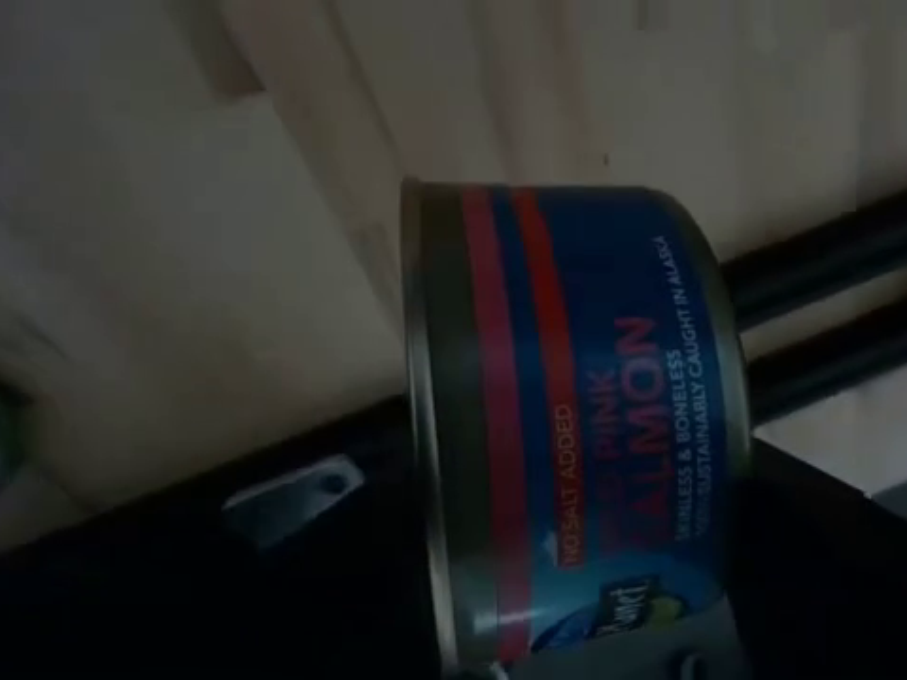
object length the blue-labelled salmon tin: 0.07 m
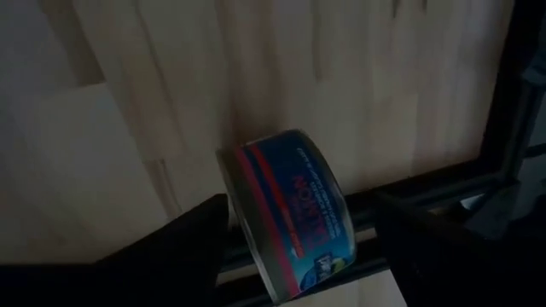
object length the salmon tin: 0.07 m
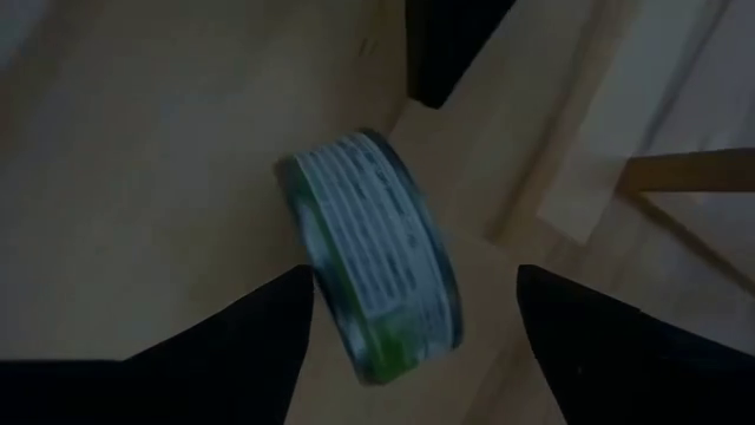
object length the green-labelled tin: 0.07 m
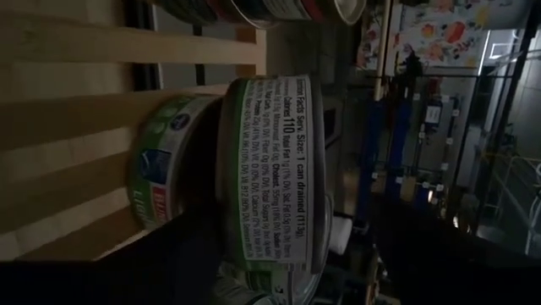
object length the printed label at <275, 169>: 0.07 m
